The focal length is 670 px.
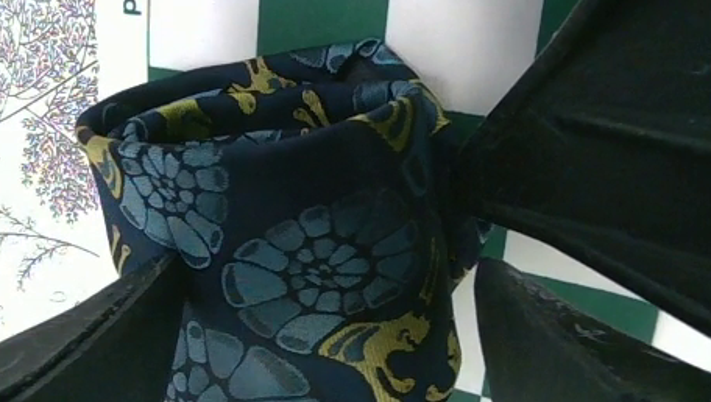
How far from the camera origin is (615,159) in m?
0.114

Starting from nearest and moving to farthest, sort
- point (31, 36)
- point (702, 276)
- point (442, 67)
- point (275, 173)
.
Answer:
point (702, 276)
point (275, 173)
point (442, 67)
point (31, 36)

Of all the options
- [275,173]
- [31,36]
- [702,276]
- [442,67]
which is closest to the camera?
[702,276]

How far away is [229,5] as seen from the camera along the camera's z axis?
0.184 m

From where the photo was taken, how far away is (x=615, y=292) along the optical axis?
0.528 ft

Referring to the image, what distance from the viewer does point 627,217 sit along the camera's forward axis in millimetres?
113

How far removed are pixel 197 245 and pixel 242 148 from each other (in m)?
0.022

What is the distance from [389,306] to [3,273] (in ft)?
0.598

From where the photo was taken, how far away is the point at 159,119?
0.523 ft

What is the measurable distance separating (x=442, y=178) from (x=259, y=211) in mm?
44

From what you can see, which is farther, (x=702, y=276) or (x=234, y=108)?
(x=234, y=108)

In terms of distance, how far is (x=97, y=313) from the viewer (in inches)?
4.15

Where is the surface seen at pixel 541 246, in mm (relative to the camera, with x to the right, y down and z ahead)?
(46, 11, 166)

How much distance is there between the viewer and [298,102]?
0.167m

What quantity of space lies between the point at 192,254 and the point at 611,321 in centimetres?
10.1

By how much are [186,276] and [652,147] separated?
0.089 meters

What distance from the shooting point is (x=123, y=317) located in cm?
10.5

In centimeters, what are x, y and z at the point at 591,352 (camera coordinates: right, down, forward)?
(3.2, 2.0, 9.1)

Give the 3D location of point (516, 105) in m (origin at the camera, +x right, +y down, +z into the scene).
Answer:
(0.031, -0.018, 0.129)

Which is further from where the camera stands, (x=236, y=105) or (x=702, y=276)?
(x=236, y=105)

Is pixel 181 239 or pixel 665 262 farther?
pixel 181 239

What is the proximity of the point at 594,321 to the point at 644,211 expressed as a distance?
0.020 m

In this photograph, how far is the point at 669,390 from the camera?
7.7 centimetres
